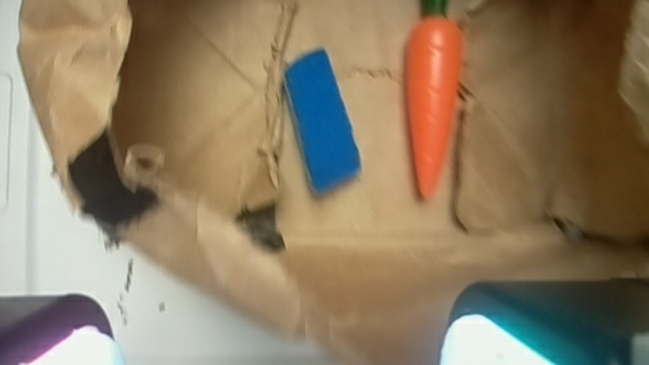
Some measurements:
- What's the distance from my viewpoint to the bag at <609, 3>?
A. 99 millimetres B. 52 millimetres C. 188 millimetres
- C
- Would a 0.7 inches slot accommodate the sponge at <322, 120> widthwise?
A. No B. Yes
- A
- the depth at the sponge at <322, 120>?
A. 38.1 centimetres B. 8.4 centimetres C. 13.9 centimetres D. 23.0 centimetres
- D
